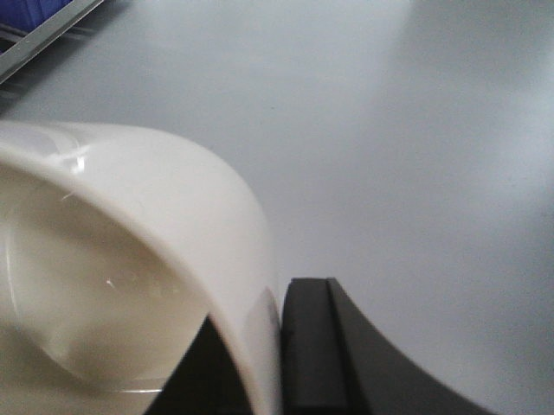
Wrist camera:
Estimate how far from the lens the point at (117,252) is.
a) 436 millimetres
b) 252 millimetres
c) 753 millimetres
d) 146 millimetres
d
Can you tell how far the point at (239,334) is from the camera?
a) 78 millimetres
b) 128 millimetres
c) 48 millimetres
a
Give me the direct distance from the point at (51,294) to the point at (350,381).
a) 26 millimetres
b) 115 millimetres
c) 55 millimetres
b
